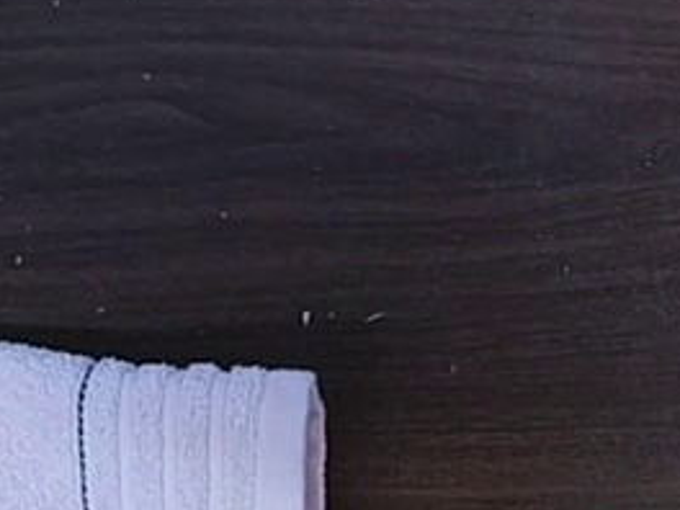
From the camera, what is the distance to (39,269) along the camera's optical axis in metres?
0.30

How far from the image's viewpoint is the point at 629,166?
33.1 centimetres

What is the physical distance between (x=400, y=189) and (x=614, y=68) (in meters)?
0.11

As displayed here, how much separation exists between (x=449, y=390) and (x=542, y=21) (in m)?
0.17

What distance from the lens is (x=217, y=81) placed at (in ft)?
1.12

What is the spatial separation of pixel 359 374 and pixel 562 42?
16.7 cm

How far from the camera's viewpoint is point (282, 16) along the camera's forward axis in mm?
354

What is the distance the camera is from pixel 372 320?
302 mm

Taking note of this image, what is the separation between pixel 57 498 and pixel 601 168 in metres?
0.23

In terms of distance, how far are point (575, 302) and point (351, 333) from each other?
81 millimetres

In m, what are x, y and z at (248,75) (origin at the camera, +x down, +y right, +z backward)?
(-0.071, -0.036, -0.341)

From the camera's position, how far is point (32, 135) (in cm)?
32.6

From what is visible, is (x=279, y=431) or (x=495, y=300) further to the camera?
(x=495, y=300)

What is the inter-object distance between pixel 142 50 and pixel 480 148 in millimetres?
142

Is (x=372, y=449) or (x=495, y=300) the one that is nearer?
(x=372, y=449)

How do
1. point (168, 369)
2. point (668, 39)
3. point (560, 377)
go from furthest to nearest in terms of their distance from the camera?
point (668, 39) → point (560, 377) → point (168, 369)

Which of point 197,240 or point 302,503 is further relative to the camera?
point 197,240

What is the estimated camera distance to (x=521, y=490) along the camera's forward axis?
27.9 cm

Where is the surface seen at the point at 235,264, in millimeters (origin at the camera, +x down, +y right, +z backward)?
(3, -37, -309)

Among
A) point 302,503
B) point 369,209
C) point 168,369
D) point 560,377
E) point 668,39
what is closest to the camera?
point 302,503

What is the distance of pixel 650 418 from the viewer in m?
0.29

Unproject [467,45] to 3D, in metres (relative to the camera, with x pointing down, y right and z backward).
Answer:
(-0.086, 0.053, -0.352)

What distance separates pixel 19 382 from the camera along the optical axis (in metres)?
0.27
